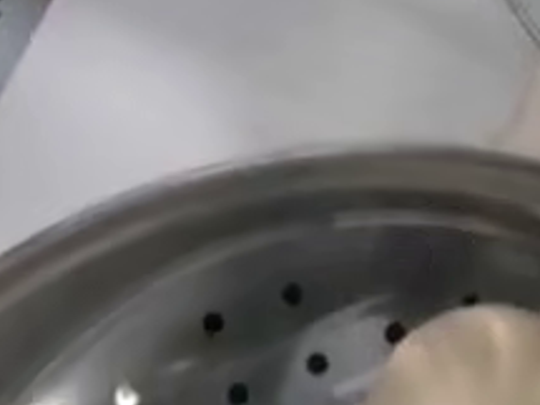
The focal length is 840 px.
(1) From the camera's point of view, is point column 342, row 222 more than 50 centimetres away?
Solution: no
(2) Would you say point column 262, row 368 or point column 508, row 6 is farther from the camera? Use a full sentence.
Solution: Seen from the camera, of point column 262, row 368 and point column 508, row 6 the further one is point column 508, row 6.
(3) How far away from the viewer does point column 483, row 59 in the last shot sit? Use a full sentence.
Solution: From the lens, point column 483, row 59 in the last shot is about 41.1 centimetres away.
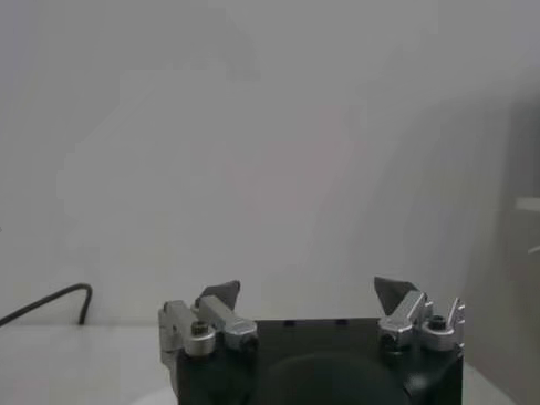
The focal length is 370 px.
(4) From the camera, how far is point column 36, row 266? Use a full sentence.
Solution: The z-distance from the camera to point column 36, row 266 is 52.3 centimetres.
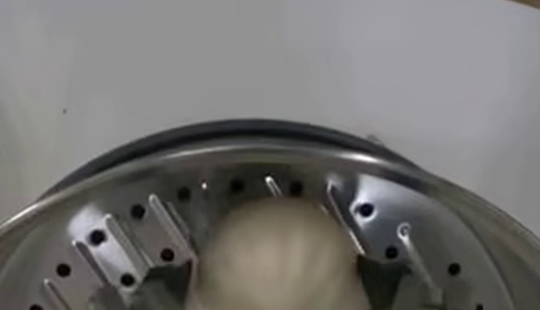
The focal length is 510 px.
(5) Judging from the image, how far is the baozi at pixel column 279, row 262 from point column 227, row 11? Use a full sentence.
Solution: The distance of the baozi at pixel column 279, row 262 from point column 227, row 11 is about 21.3 centimetres.
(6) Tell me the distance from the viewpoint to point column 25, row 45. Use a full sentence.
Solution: The z-distance from the camera to point column 25, row 45 is 36.4 centimetres.
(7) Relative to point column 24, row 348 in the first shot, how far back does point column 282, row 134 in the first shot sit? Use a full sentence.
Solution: The camera's distance to point column 282, row 134 in the first shot is greater than its distance to point column 24, row 348 in the first shot by 15.0 centimetres.
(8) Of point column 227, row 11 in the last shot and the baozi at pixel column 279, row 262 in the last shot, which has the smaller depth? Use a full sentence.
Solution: Of point column 227, row 11 in the last shot and the baozi at pixel column 279, row 262 in the last shot, nearest the camera position is the baozi at pixel column 279, row 262 in the last shot.
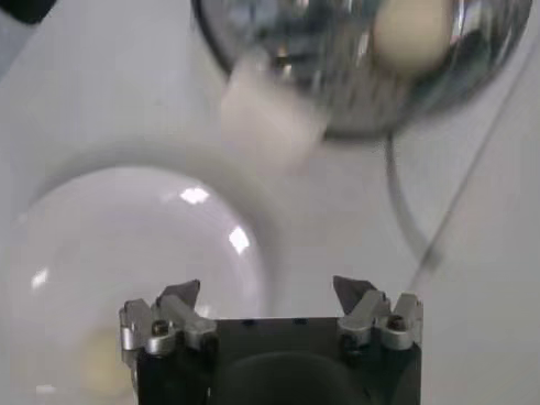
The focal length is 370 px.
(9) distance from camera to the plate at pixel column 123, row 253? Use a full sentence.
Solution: As far as I can tell, the plate at pixel column 123, row 253 is 43.2 centimetres from the camera.
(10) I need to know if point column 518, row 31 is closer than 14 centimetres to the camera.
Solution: no
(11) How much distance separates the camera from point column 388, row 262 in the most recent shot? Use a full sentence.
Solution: The camera is separated from point column 388, row 262 in the most recent shot by 52.5 centimetres.
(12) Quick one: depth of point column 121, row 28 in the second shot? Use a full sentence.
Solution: The distance between the camera and point column 121, row 28 in the second shot comes out to 50.1 centimetres.
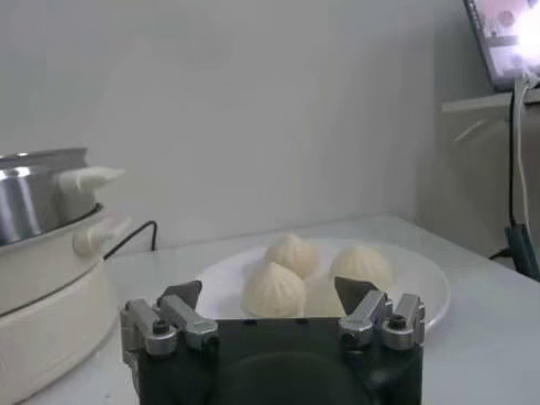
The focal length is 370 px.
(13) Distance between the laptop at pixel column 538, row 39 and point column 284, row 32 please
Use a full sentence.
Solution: Point column 284, row 32 lies at a distance from the laptop at pixel column 538, row 39 of about 45.1 centimetres.
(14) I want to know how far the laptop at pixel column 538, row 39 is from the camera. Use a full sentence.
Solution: The z-distance from the camera to the laptop at pixel column 538, row 39 is 65.5 centimetres.
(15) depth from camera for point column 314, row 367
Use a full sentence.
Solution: The estimated depth of point column 314, row 367 from the camera is 13.0 centimetres.
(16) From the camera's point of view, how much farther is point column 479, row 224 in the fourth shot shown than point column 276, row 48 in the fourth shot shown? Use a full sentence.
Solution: Along the optical axis, point column 479, row 224 in the fourth shot shown is offset behind point column 276, row 48 in the fourth shot shown by 22.8 centimetres.
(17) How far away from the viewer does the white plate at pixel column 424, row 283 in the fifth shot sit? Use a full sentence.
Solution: The white plate at pixel column 424, row 283 in the fifth shot lies at roughly 42.7 centimetres from the camera.
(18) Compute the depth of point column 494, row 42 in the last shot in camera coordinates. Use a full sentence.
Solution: The depth at point column 494, row 42 in the last shot is 63.8 centimetres.
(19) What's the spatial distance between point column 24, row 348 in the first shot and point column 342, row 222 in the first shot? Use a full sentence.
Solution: The distance from point column 24, row 348 in the first shot to point column 342, row 222 in the first shot is 10.2 centimetres.
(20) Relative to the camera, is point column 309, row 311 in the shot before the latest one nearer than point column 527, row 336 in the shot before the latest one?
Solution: yes
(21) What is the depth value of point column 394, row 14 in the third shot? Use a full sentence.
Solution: As far as I can tell, point column 394, row 14 in the third shot is 38.2 centimetres from the camera.
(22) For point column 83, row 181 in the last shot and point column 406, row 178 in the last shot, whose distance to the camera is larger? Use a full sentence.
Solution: Of point column 83, row 181 in the last shot and point column 406, row 178 in the last shot, the more distant from the viewpoint is point column 406, row 178 in the last shot.
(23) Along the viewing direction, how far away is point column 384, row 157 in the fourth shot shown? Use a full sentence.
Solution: The distance between the camera and point column 384, row 157 in the fourth shot shown comes out to 52.9 centimetres.
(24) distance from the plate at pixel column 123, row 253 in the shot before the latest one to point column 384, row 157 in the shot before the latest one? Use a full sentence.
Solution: As the crow flies, the plate at pixel column 123, row 253 in the shot before the latest one to point column 384, row 157 in the shot before the latest one is 37.5 centimetres.
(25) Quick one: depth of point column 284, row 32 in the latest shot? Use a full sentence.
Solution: The depth at point column 284, row 32 in the latest shot is 70.2 centimetres.
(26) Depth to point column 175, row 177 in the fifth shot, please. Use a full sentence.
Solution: The camera sees point column 175, row 177 in the fifth shot at a depth of 72.5 centimetres.
